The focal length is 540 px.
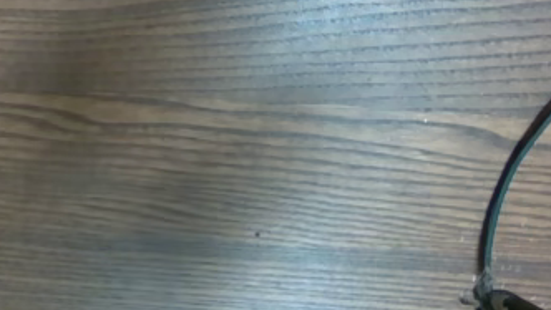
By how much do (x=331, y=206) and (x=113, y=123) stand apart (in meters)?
0.116

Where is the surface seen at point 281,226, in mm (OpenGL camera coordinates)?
(2, -36, -278)

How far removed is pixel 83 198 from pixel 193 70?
0.086m

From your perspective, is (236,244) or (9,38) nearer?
(9,38)

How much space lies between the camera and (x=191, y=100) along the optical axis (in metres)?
0.258

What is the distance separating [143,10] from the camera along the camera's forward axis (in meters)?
0.246

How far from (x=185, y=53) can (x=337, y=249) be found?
125 millimetres

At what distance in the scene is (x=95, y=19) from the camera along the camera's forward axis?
0.246 metres

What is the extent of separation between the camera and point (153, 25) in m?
0.248

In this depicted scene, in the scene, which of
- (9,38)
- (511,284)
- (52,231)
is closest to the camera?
(9,38)

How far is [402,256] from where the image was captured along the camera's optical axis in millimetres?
286

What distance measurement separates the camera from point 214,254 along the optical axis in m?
0.279

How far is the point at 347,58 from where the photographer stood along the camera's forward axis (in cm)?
25.9

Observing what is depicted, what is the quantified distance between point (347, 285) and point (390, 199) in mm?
51

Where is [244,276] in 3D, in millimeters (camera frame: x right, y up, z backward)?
(-17, -62, -283)

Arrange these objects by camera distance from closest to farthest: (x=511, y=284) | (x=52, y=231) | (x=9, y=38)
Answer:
1. (x=9, y=38)
2. (x=52, y=231)
3. (x=511, y=284)

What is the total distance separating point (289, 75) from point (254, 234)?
0.083 meters

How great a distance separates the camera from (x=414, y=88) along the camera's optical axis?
26.5 centimetres

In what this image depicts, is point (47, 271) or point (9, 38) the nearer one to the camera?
point (9, 38)

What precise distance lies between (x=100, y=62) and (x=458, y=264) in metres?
0.207

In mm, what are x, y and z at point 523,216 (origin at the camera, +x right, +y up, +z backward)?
(123, -30, -285)

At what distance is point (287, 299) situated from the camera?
28.8cm
